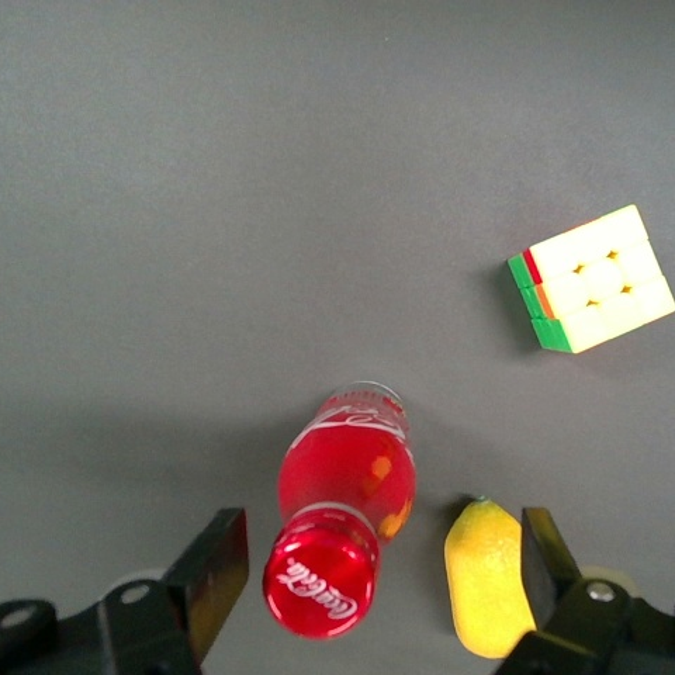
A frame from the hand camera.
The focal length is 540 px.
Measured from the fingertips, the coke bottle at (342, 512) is 1.8 cm away.
